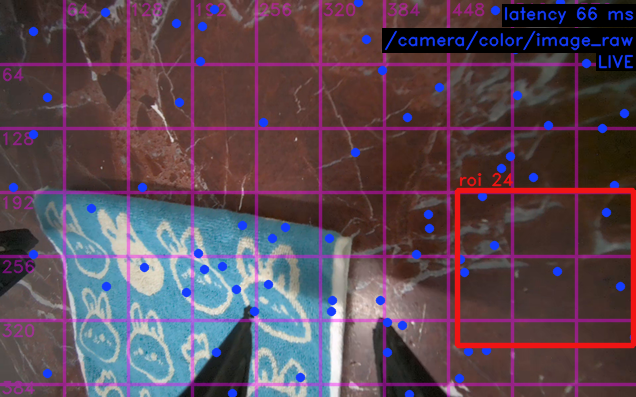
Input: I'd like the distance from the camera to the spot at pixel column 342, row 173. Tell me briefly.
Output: Maybe 11.5 centimeters.
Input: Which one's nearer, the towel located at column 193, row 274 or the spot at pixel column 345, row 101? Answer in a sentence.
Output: The spot at pixel column 345, row 101 sits closer.
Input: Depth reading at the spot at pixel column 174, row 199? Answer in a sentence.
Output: The camera is 15.6 centimeters from the spot at pixel column 174, row 199.
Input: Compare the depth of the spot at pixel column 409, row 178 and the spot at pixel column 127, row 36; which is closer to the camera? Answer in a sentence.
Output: That's the spot at pixel column 409, row 178.
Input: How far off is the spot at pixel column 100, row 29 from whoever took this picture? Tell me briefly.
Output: Looks like 15.2 centimeters.
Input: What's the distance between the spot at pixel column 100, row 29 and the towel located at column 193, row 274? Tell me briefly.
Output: Just about 16.8 centimeters.
